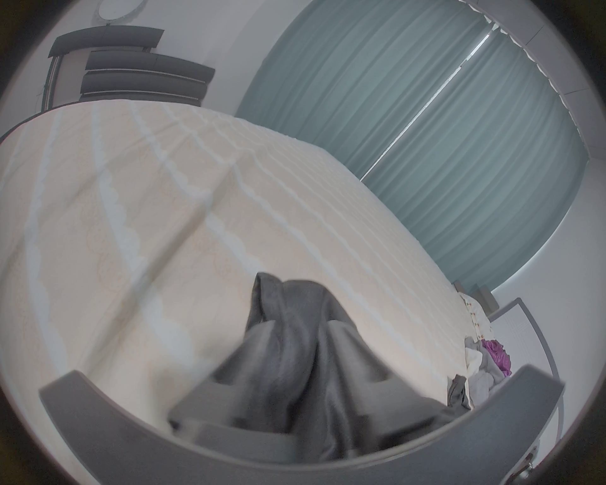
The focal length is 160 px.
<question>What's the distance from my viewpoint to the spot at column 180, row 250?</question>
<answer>~3.9 inches.</answer>
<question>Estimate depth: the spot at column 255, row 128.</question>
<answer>~17.3 inches.</answer>
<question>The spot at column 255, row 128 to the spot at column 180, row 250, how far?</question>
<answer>~19.8 inches.</answer>
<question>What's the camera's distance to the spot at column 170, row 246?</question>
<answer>~3.8 inches.</answer>
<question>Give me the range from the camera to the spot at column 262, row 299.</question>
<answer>~4.1 inches.</answer>
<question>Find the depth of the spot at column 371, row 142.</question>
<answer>~44.0 inches.</answer>
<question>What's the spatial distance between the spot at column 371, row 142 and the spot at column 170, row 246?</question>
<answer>~57.0 inches.</answer>
